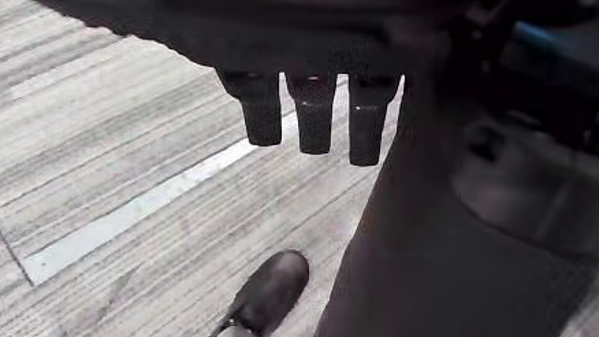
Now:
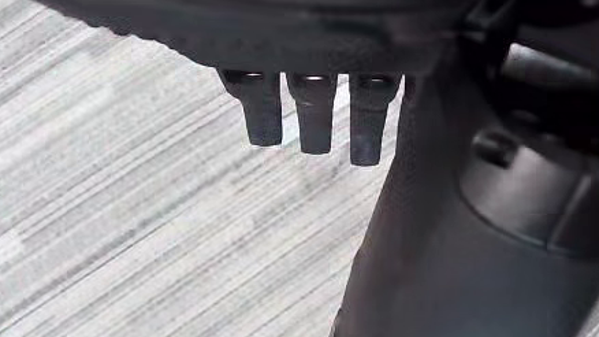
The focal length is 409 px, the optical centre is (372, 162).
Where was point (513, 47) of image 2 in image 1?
on the gripper
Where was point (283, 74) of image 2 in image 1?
on the gripper
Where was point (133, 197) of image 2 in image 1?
moved
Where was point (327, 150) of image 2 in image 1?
on the gripper
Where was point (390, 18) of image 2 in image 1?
on the gripper
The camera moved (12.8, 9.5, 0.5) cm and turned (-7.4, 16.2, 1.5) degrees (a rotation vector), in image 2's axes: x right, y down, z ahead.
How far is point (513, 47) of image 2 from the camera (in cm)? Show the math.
Same point in image 1: it moves with the camera, so can't triangulate
Depth ≈ 7.2 cm
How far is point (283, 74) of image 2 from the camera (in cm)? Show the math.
Same point in image 1: it moves with the camera, so can't triangulate
Depth ≈ 6.0 cm
